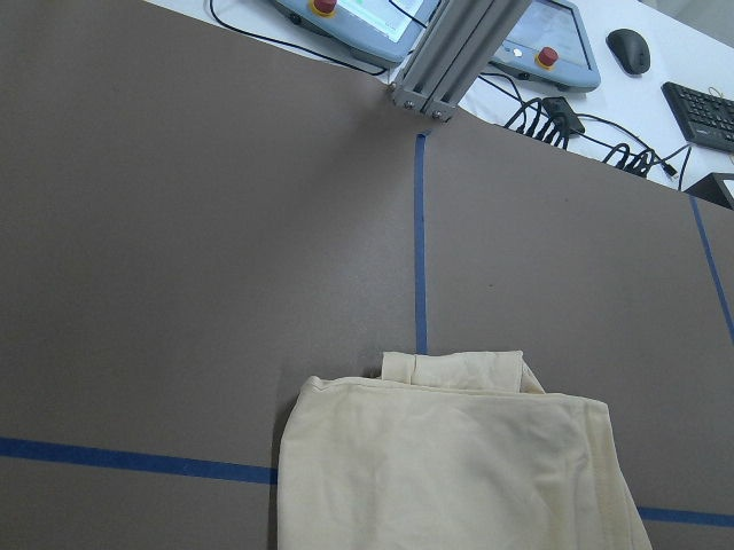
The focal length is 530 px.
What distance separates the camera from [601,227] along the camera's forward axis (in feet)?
1.931

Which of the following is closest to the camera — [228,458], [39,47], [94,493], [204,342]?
[94,493]

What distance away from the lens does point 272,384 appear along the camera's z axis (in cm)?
37.1

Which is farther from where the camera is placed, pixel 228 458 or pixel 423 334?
pixel 423 334

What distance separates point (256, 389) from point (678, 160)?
86.1 cm

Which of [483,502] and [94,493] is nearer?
[94,493]

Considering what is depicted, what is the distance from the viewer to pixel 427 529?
1.159 ft

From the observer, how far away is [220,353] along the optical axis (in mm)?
366

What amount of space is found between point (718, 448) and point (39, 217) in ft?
2.004

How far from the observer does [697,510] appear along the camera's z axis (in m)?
0.462

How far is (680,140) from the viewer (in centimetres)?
95.1

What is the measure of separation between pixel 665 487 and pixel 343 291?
0.328 metres

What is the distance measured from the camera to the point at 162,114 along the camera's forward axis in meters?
0.437

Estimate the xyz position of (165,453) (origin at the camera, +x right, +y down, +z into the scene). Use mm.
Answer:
(-123, 107, 326)

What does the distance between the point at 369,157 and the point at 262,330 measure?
20.8 centimetres

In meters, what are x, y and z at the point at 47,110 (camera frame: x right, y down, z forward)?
(-0.241, -0.126, 0.400)

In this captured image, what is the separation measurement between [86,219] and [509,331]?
35.0 cm

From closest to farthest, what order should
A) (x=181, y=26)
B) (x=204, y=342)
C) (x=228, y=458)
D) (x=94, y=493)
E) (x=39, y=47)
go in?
(x=94, y=493)
(x=228, y=458)
(x=204, y=342)
(x=39, y=47)
(x=181, y=26)

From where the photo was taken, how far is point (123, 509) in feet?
0.997

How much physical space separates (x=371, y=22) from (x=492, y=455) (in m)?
0.592

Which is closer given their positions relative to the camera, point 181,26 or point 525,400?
point 525,400

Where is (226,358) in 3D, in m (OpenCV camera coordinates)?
(-0.097, 0.055, 0.367)

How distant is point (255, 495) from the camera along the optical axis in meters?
0.334
